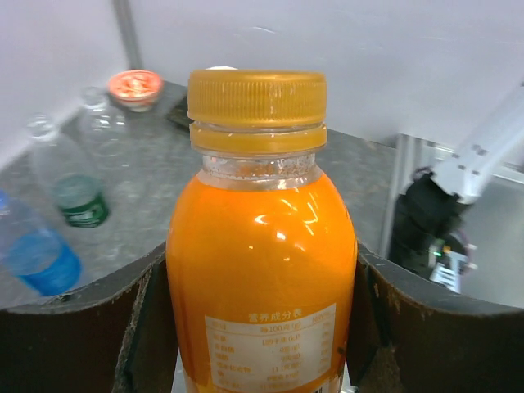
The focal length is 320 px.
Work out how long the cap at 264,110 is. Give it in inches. I'd put the cap at 264,110 at 1.5 inches.
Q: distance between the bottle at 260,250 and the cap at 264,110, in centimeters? My estimate is 3.4 centimeters.
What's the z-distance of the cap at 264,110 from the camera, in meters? 0.078 meters, roughly.
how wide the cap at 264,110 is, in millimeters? That'd be about 19 millimeters.
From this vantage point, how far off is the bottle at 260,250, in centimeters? Depth: 8.1 centimeters.
